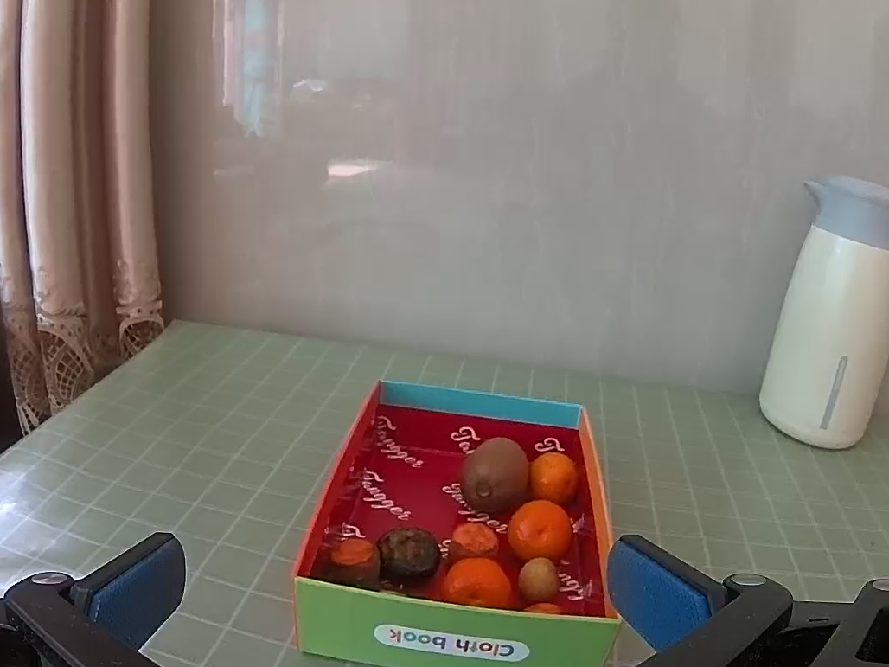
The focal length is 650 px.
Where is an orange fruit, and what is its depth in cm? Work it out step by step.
Position in the image: (540, 526)
Opposite edges: (508, 529), (572, 532)
Size in the image = √((572 − 508)² + (532 − 529)²) = 64 px
Actual size ≈ 3.9 cm
Distance = focal length × actual size ÷ size in the image = 650 × 3.9 ÷ 64 = 39.6 cm
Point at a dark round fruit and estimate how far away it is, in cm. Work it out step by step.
Position in the image: (410, 553)
Opposite edges: (380, 556), (440, 551)
Size in the image = √((440 − 380)² + (556 − 551)²) = 60 px
Actual size ≈ 3.6 cm
Distance = focal length × actual size ÷ size in the image = 650 × 3.6 ÷ 60 = 39.0 cm
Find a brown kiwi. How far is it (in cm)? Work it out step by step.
Position in the image: (496, 467)
Opposite edges: (495, 438), (495, 514)
Size in the image = 514 − 438 = 76 px
Actual size ≈ 5.3 cm
Distance = focal length × actual size ÷ size in the image = 650 × 5.3 ÷ 76 = 45.3 cm
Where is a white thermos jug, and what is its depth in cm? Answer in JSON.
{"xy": [838, 319], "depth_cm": 49.2}
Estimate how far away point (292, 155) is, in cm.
68.9
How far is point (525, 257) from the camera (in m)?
0.669
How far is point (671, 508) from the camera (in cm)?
45.8
